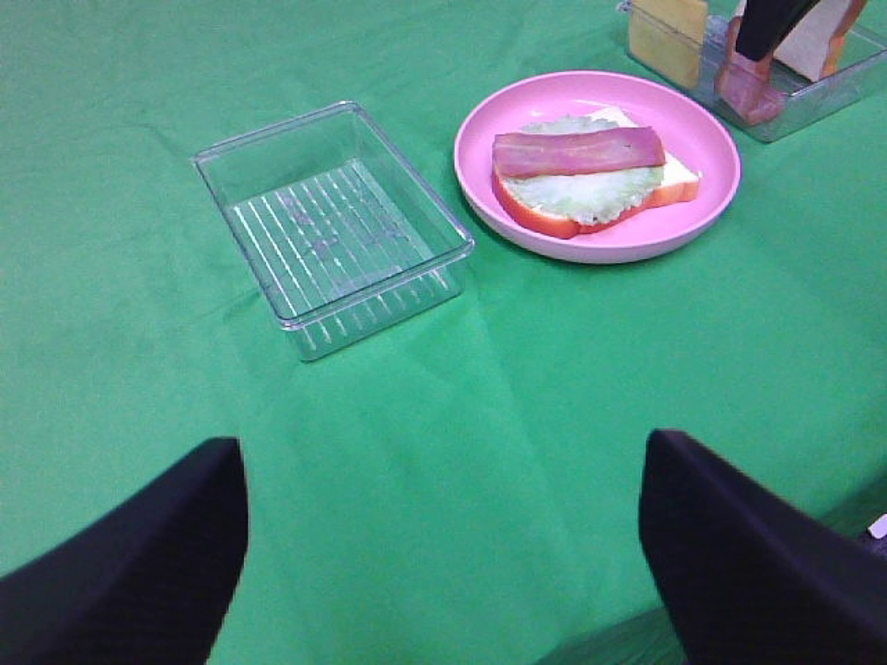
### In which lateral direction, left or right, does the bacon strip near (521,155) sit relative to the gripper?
right

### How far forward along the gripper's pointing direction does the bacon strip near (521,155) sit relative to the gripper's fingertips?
41.6 cm

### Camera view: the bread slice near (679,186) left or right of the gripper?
right

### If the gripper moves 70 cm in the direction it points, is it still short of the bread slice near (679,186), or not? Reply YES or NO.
NO

